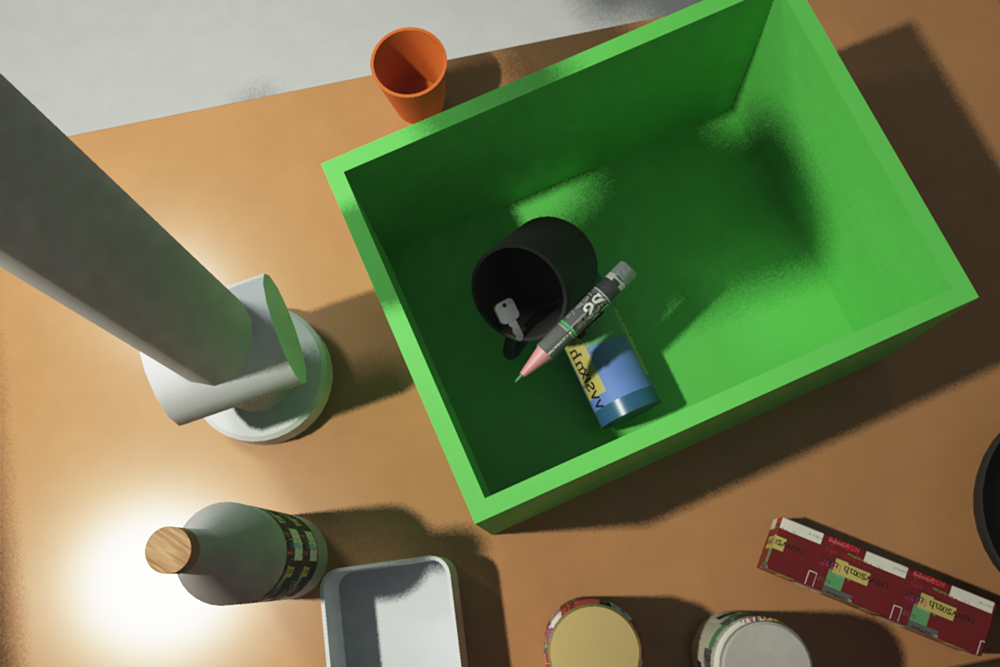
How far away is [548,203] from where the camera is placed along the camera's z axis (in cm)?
100.3

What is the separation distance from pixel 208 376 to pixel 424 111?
0.359 m

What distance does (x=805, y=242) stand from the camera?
38.62 inches

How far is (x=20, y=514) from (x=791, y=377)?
71.2cm

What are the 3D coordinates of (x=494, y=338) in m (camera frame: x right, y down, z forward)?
(-0.006, 0.005, 0.974)

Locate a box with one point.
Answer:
[877,586]

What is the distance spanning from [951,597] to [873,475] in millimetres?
123

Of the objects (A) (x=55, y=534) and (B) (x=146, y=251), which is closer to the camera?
(B) (x=146, y=251)

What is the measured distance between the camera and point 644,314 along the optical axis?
3.191 ft

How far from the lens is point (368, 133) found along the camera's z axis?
1032 mm

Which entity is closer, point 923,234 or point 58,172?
point 58,172

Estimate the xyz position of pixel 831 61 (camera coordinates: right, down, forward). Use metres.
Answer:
(0.256, -0.210, 0.789)

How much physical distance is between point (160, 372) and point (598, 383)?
14.54 inches

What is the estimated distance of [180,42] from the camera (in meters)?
1.785

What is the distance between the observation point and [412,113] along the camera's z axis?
3.269 feet

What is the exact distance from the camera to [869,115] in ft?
2.550

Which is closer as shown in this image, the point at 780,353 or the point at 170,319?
the point at 170,319

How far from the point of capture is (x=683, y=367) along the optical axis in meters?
0.959

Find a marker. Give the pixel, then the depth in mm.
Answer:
(579, 317), 826 mm
